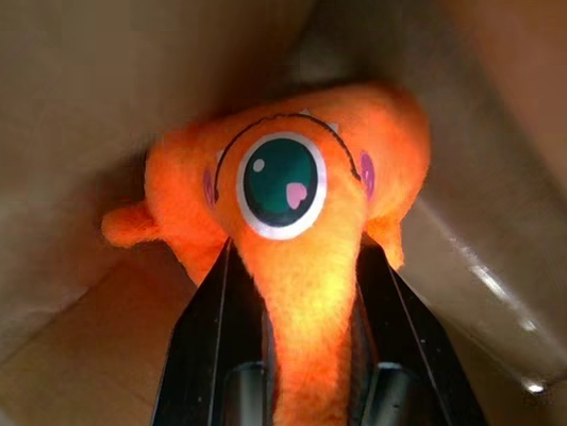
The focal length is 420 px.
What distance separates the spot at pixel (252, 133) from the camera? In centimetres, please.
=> 7.7 centimeters
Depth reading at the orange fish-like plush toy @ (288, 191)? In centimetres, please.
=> 6.8 centimeters
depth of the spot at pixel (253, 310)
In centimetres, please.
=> 6.5 centimeters
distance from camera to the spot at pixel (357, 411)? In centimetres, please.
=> 6.7 centimeters
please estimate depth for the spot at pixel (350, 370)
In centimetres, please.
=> 6.8 centimeters
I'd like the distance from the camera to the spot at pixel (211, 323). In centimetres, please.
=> 6.3 centimeters
